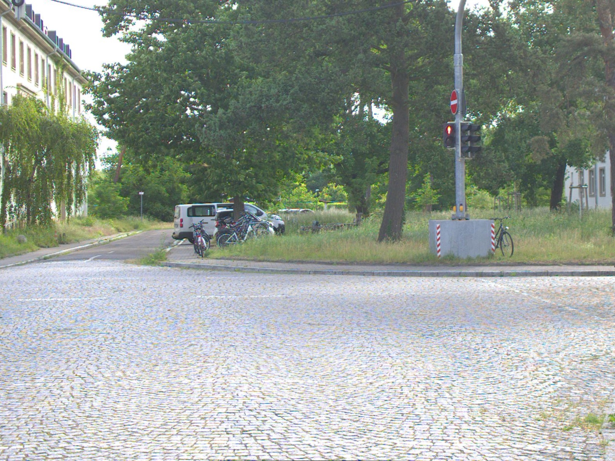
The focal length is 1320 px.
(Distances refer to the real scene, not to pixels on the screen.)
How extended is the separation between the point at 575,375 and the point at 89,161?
168ft

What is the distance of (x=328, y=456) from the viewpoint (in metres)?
8.08

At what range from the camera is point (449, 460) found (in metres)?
8.04

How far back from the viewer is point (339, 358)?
1319 centimetres

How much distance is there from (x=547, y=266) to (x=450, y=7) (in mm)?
9062

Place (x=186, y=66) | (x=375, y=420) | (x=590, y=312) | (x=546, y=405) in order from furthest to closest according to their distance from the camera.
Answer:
(x=186, y=66) > (x=590, y=312) > (x=546, y=405) > (x=375, y=420)

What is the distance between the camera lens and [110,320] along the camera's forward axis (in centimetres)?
1783

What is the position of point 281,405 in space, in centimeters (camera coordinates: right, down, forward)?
(-20, 133, 1003)

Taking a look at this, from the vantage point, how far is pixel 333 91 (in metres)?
36.0

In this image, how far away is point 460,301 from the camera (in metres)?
20.5

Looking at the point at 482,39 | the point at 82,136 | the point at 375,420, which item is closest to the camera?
the point at 375,420

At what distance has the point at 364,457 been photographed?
7993 millimetres

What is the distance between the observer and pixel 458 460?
8.03m

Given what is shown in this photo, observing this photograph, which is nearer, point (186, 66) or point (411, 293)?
point (411, 293)

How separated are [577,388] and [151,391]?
3644 millimetres

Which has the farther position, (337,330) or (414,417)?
(337,330)

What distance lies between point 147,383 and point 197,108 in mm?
40499

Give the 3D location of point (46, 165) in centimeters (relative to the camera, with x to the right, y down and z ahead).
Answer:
(-1245, -308, 6284)

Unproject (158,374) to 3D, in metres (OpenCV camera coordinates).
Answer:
(-1.34, 1.29, 11.88)

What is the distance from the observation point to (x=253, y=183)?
5191 cm

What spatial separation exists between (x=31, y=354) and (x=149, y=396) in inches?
138

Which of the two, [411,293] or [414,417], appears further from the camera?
[411,293]

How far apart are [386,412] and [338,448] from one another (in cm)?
151
